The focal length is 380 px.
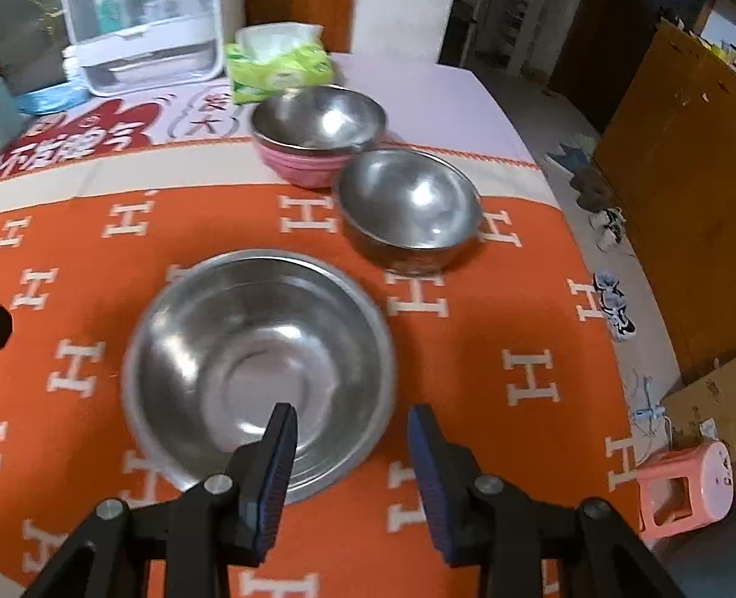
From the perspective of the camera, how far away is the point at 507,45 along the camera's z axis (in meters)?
2.334

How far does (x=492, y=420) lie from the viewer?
24.0cm

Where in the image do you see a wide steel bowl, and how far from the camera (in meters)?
(259,360), 0.235 meters

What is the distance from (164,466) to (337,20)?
2.137 feet

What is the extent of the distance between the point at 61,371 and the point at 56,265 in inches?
4.52

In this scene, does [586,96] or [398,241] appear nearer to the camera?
[398,241]

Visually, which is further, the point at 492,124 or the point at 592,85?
the point at 592,85

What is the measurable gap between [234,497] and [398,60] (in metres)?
0.665

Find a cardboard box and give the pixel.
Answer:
(728, 403)

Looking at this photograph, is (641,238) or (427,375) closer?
(427,375)

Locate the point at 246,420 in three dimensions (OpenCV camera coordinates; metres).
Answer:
(-0.075, 0.075, 0.214)

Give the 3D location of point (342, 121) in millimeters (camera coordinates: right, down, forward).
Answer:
(-23, -168, 325)

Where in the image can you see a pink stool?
[686, 488]

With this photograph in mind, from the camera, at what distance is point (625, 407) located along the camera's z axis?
25.5 cm

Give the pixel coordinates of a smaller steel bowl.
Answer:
(409,208)

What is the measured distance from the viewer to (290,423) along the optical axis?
0.108 meters

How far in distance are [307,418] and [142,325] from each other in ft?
0.380

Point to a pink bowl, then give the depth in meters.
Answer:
(311, 165), 0.281 meters

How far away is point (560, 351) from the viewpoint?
0.277m

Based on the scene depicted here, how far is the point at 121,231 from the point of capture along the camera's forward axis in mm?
287

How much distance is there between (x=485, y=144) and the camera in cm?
42.3

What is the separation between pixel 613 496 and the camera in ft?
0.699
